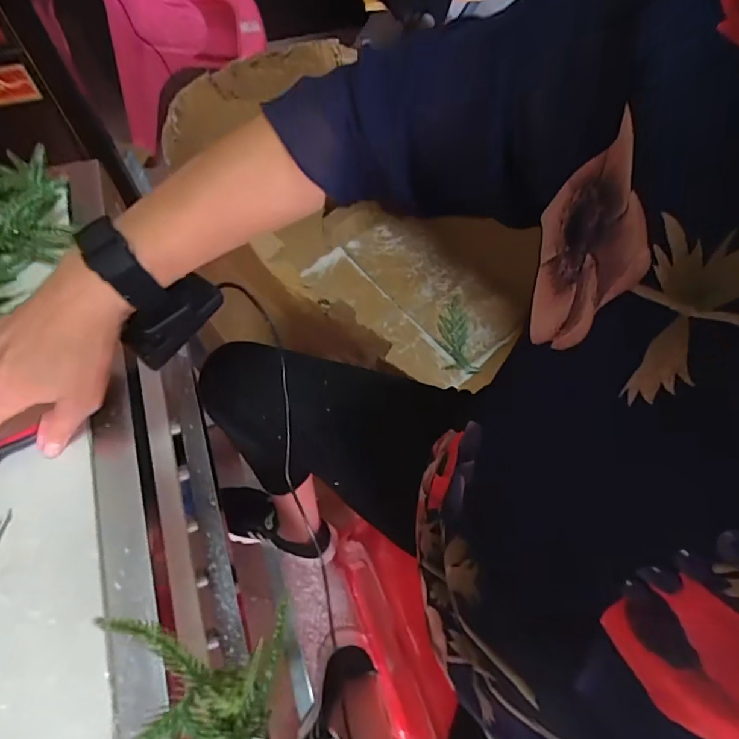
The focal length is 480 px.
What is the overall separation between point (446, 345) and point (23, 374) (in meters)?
1.04

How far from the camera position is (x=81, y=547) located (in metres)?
0.31

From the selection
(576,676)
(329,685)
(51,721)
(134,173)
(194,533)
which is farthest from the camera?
(134,173)

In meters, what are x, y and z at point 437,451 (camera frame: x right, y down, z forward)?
(0.061, 0.073, 0.427)

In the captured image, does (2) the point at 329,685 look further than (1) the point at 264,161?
Yes

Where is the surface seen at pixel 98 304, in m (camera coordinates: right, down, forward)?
(-0.159, -0.038, 0.280)

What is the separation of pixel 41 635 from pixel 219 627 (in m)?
0.22

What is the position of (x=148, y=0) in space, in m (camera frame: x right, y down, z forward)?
(-0.472, -0.788, 1.019)

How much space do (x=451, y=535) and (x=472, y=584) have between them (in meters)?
0.04

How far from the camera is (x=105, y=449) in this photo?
1.121 feet

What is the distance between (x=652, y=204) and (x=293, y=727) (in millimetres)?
1009

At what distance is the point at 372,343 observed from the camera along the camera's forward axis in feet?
2.28

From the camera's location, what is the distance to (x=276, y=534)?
0.84 meters

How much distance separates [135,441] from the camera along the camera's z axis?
348mm

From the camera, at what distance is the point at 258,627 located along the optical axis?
0.94m

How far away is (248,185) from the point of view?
0.29 m

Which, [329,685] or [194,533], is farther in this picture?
[329,685]

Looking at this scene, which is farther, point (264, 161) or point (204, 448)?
point (204, 448)

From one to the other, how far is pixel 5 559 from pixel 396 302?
3.670 feet

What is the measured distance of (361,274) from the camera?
4.418 feet

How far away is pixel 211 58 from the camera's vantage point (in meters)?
1.21

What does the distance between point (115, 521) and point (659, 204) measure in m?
0.35

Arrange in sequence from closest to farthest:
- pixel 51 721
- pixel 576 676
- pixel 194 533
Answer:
pixel 576 676, pixel 51 721, pixel 194 533
